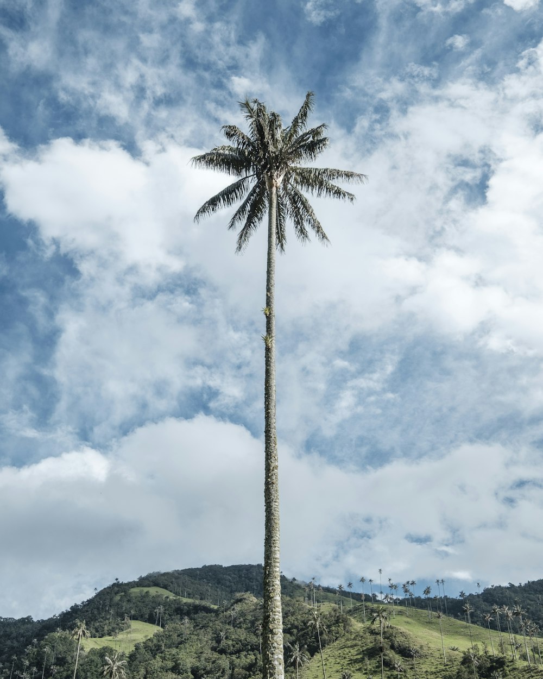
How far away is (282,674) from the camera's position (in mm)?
15398

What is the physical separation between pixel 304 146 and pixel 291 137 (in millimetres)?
687

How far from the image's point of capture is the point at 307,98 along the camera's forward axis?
26.2 metres

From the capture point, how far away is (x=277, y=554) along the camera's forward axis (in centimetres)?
1716

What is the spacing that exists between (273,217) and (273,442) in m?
9.80

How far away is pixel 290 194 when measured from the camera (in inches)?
1038

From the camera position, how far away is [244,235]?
1054 inches

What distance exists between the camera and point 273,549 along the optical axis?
56.2 feet

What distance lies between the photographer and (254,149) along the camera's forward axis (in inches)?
981

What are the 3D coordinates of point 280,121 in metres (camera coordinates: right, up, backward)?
(0.40, 9.69, -25.06)

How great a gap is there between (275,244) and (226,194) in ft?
17.0

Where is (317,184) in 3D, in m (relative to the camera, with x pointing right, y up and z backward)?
(2.20, 7.44, -27.08)

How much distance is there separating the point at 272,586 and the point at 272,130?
18.3m

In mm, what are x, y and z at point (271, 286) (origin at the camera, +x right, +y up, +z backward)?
(-11, 2077, -22125)

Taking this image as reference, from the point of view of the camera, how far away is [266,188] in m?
25.4

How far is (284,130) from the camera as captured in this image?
2523cm
